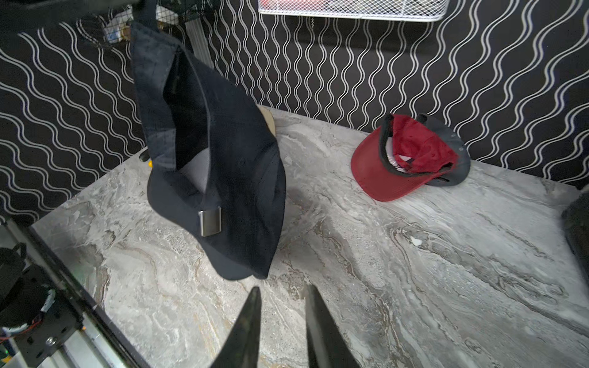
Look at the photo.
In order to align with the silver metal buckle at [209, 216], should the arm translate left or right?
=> left
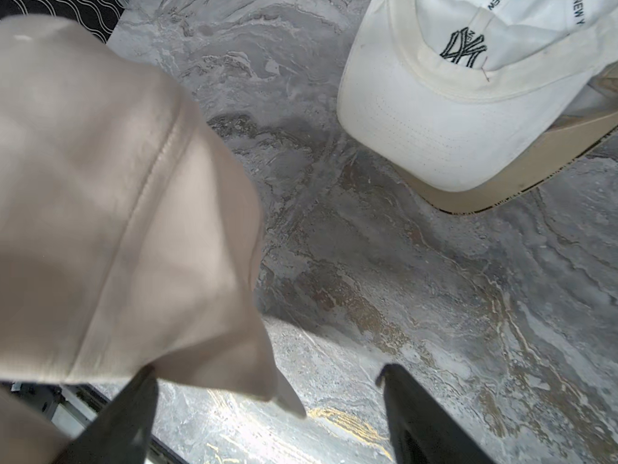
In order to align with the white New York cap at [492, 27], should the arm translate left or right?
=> right
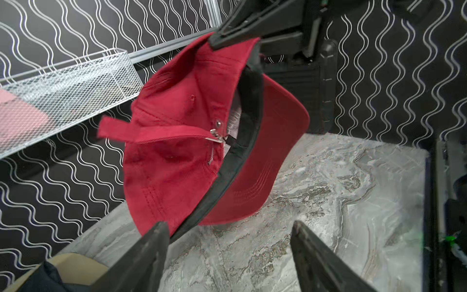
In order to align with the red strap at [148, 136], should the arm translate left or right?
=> left
